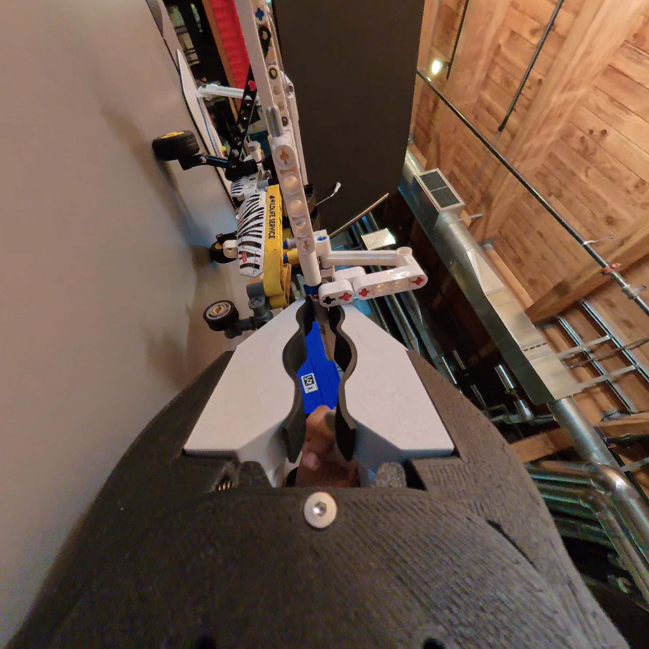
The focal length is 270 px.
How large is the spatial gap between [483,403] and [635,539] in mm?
2314

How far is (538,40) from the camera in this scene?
242.2cm

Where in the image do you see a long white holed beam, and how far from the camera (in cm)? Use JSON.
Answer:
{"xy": [295, 196], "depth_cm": 9.8}

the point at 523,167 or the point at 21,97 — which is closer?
the point at 21,97

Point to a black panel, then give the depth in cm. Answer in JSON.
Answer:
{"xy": [351, 105], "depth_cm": 46.8}

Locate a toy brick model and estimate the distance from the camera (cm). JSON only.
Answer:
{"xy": [261, 239], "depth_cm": 15.4}

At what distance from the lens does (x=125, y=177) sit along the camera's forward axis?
0.150 metres

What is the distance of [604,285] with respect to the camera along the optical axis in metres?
2.516

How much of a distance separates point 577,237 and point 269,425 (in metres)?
2.805

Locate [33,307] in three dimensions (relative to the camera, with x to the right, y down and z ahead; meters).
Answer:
(-0.082, -0.005, 0.077)

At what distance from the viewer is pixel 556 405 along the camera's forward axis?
2449 millimetres

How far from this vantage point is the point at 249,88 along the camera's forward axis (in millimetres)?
189

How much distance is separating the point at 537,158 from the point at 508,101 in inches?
30.19

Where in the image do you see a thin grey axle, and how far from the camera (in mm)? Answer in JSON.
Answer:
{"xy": [325, 330], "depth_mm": 138}

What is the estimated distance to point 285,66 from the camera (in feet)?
1.194

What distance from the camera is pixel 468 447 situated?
0.065m

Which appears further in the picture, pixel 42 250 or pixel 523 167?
pixel 523 167

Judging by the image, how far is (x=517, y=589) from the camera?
41mm

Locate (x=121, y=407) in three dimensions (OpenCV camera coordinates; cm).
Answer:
(-7.3, 3.0, 9.7)

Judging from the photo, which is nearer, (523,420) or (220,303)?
(220,303)

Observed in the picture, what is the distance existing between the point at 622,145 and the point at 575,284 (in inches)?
41.79
